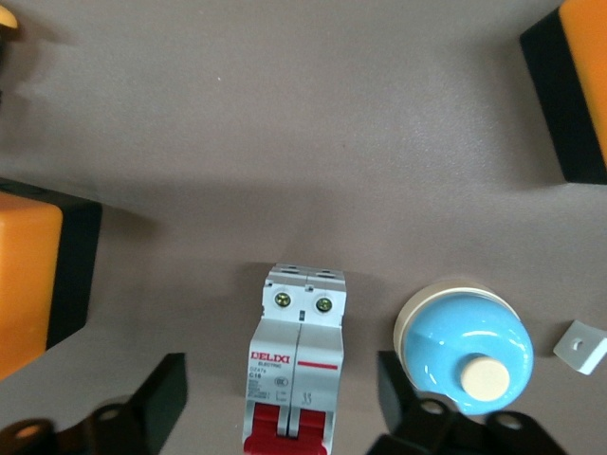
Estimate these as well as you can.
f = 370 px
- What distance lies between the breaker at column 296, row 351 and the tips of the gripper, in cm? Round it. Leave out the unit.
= 3
